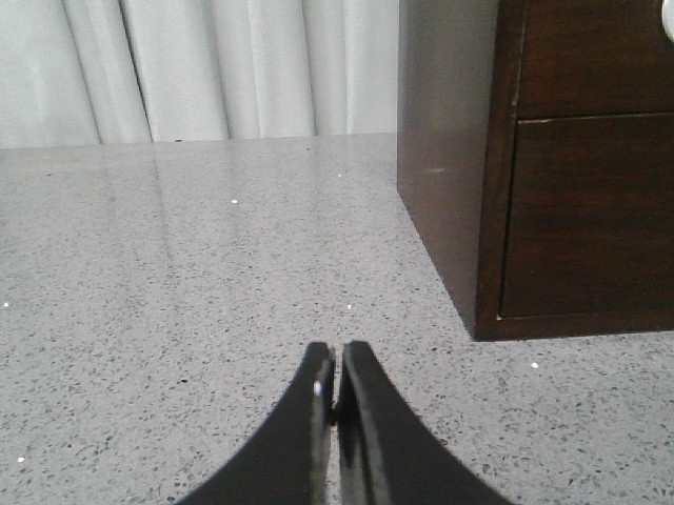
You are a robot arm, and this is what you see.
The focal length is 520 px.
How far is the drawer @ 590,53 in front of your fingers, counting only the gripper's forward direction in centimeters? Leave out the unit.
13.1

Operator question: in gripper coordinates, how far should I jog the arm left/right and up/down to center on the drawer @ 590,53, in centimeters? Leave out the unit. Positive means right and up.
10.7, 6.5

